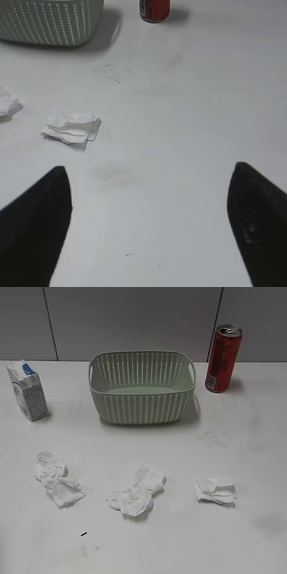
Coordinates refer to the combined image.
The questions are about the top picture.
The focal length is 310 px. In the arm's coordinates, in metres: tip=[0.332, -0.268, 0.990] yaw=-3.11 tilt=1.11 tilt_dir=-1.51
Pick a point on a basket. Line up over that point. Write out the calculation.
Basket: at (35, 15)
Where the gripper would land: (159, 284)
Error right in the picture ≈ -0.137 m
Error up in the picture ≈ 0.280 m
Picture right, in the arm's axes = (cos(yaw), sin(yaw)) = (cos(-3.11), sin(-3.11)) = (-1.000, -0.032)
Picture up, in the arm's axes = (-sin(yaw), cos(yaw)) = (0.032, -1.000)
Move = error right × picture right + error up × picture up = -0.137 × (-1.000, -0.032) + 0.280 × (0.032, -1.000) = (0.146, -0.276) m
New position = tip + move = (0.332, -0.268) + (0.146, -0.276) = (0.478, -0.544) m
Distance to move = √(0.146² + (-0.276)²) = 0.312 m
Lined up already (within 0.02 m)? 0.312 ≥ 0.02, so no
